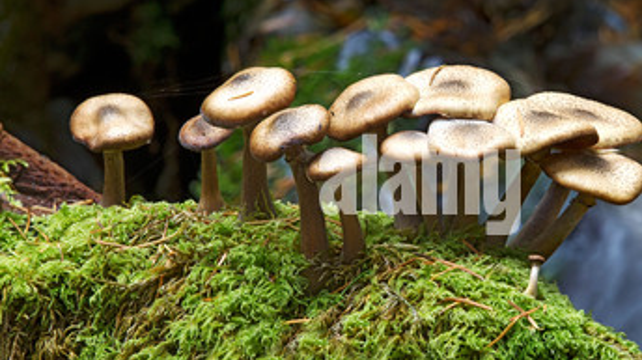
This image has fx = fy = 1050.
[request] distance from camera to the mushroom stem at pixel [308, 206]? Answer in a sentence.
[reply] The camera sees the mushroom stem at pixel [308, 206] at a depth of 0.517 meters.
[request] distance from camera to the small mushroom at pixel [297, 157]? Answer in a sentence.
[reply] The camera sees the small mushroom at pixel [297, 157] at a depth of 0.497 meters.
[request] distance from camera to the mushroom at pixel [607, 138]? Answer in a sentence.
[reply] The camera sees the mushroom at pixel [607, 138] at a depth of 0.507 meters.
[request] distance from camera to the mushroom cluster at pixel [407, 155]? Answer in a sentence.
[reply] The camera sees the mushroom cluster at pixel [407, 155] at a depth of 0.479 meters.
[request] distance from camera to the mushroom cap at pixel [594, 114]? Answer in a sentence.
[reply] The camera sees the mushroom cap at pixel [594, 114] at a depth of 0.520 meters.
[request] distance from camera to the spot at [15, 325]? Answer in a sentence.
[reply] The camera sees the spot at [15, 325] at a depth of 0.528 meters.
